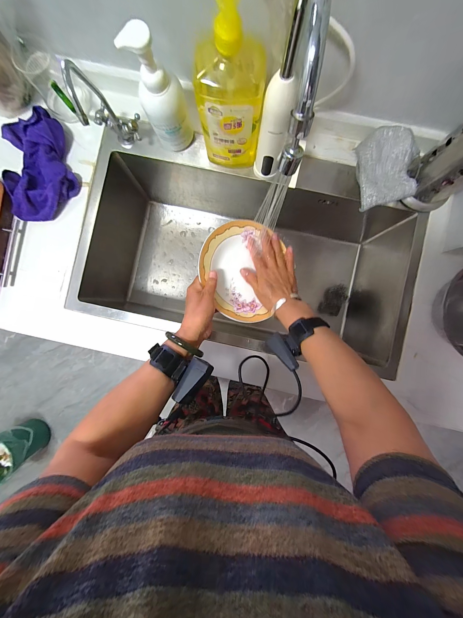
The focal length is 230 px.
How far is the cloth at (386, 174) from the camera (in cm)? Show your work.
Endpoints: (386, 126), (386, 205)
Real size ~ 15.7 cm
Size in pixels = 205 - 126 = 79 px
Distance = focal length * real size / size in pixels = 230 * 15.7 / 79 = 45.7 cm
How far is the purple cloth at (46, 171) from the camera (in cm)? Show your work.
Endpoints: (21, 119), (52, 220)
Real size ~ 22.8 cm
Size in pixels = sqrt((52 - 21)**2 + (220 - 119)**2) = 106 px
Distance = focal length * real size / size in pixels = 230 * 22.8 / 106 = 49.5 cm
